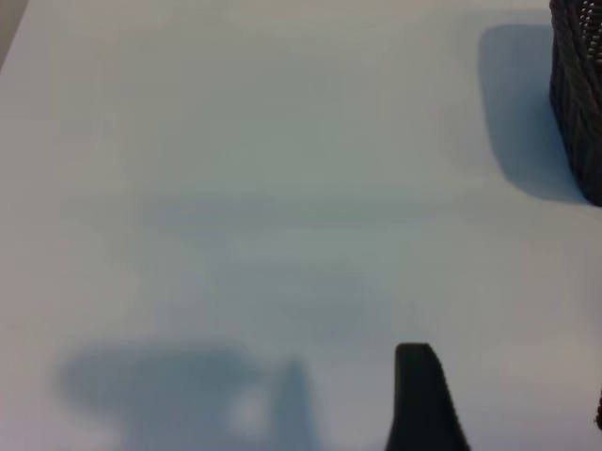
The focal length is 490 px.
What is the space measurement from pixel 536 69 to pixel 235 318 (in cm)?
29.7

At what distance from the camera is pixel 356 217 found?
304 mm

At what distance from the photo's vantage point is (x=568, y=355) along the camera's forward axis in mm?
261

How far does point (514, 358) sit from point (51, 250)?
26.7cm

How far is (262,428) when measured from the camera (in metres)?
0.239

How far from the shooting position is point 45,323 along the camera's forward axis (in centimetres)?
26.4

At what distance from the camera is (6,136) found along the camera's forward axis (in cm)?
33.1

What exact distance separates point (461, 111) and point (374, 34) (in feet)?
0.331

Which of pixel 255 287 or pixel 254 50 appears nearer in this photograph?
pixel 255 287

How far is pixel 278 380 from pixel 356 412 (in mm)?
42

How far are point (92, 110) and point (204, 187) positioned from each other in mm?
107

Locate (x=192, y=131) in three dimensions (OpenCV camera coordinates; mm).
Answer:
(-79, -57, 337)

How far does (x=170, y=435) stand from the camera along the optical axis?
0.776 ft

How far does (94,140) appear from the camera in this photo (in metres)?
0.331

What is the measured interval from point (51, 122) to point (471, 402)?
31.7cm

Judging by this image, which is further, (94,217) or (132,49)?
(132,49)

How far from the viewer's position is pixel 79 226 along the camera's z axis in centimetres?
29.6

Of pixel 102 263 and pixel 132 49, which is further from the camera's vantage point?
pixel 132 49

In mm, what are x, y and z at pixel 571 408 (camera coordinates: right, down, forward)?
(133, 98, 247)

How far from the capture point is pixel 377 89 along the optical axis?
36.3cm

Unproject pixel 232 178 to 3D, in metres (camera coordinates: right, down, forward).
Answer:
(-0.048, -0.023, 0.317)
